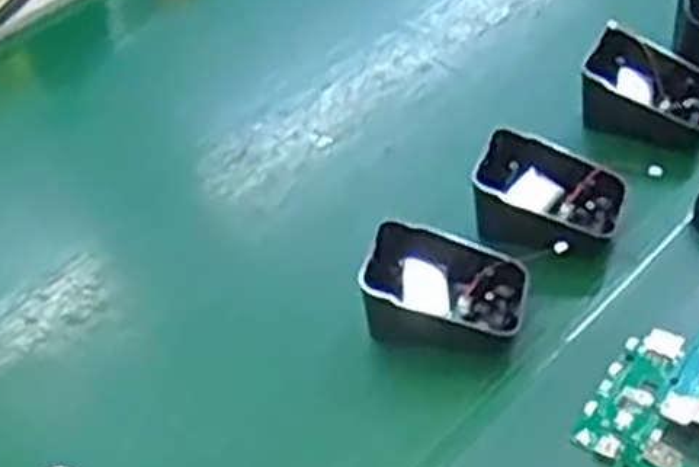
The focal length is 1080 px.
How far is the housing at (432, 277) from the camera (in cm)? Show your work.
Edges: (358, 284), (528, 284)
Actual size ≈ 7.3 cm
Size in the image = 528 - 358 = 170 px
Distance = focal length × actual size / size in the image = 1080 × 7.3 / 170 = 46.4 cm
